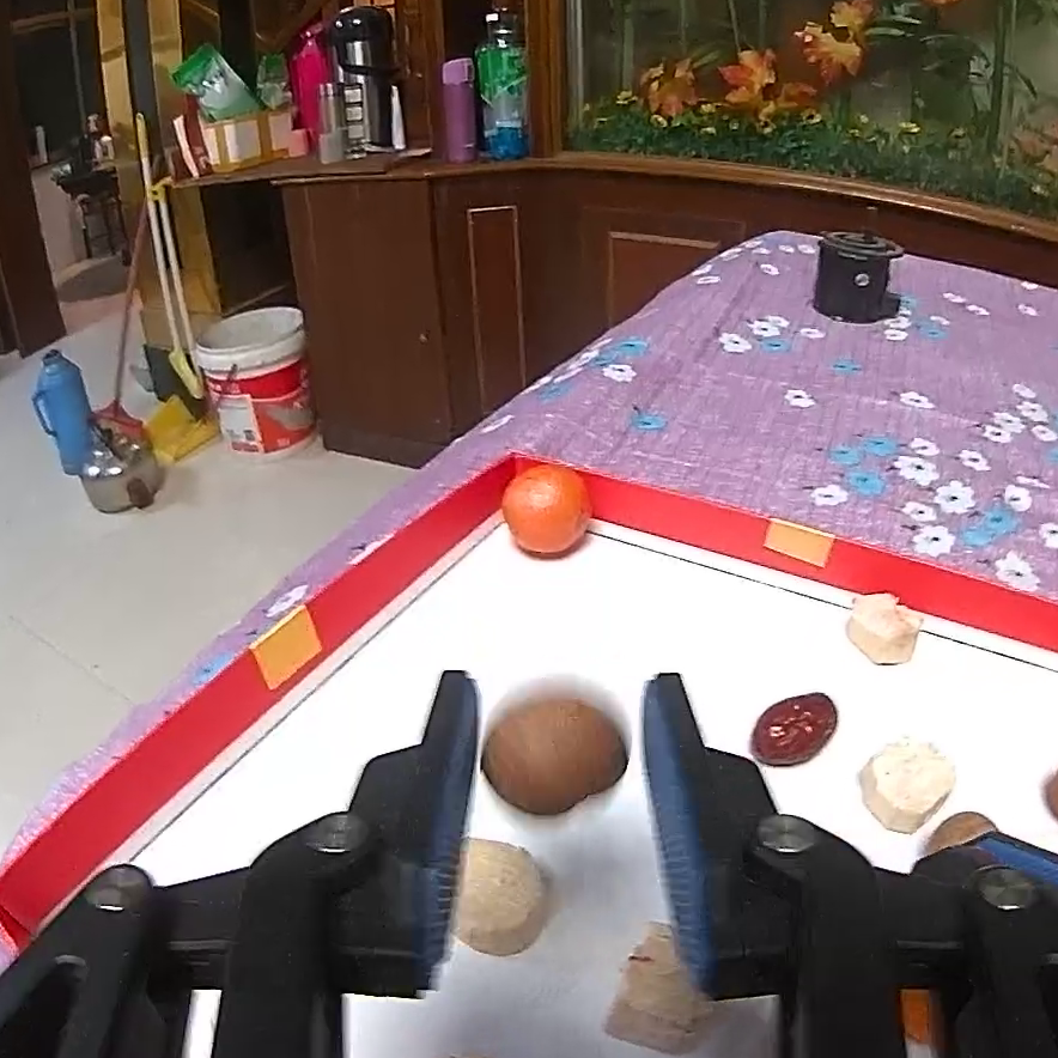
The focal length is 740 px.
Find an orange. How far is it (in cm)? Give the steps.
Position in the image: (547, 510)
Edges: (537, 464), (554, 558)
Span in the image = √((554 - 537)² + (558 - 464)²) = 96 px
Actual span ≈ 3.7 cm
Depth = focal length × actual span / span in the image = 740 × 3.7 / 96 = 28.5 cm
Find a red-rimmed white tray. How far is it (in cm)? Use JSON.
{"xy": [923, 578], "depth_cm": 24.7}
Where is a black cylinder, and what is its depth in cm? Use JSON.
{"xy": [858, 280], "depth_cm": 51.0}
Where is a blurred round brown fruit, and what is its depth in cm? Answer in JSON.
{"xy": [554, 756], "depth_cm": 11.2}
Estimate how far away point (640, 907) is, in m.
0.165
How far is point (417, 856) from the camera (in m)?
0.077
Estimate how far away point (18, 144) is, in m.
2.468
